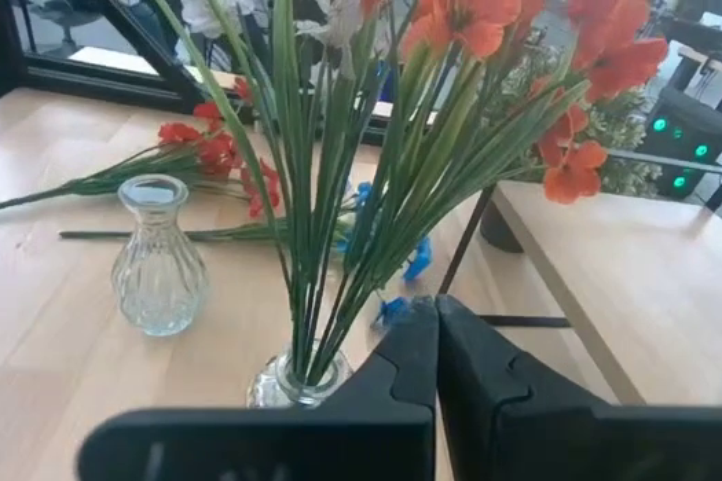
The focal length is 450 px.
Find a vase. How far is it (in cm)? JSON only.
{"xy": [158, 274], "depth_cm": 29.1}
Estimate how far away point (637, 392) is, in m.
0.18
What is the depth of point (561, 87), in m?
0.18
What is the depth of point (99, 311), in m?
0.32
